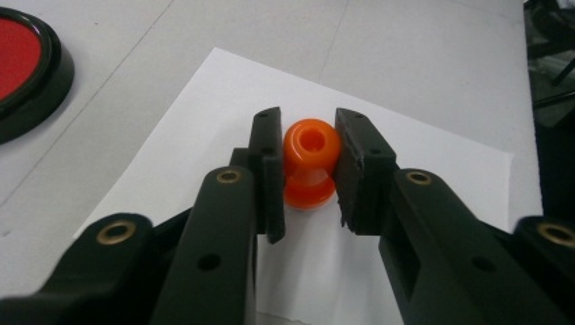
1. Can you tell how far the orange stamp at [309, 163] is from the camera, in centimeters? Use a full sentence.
The orange stamp at [309, 163] sits 9.3cm from the camera.
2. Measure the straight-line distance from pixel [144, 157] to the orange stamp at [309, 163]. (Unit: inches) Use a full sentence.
The estimated distance from the orange stamp at [309, 163] to pixel [144, 157] is 2.7in.
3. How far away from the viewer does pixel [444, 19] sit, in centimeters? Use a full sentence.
From the lens, pixel [444, 19] is about 17.7cm away.
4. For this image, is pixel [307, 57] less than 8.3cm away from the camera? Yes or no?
No.
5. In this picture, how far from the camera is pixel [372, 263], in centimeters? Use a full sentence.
Relative to the camera, pixel [372, 263] sits at a depth of 10.8cm.
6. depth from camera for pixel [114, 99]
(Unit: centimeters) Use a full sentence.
The distance from the camera to pixel [114, 99] is 13.0cm.
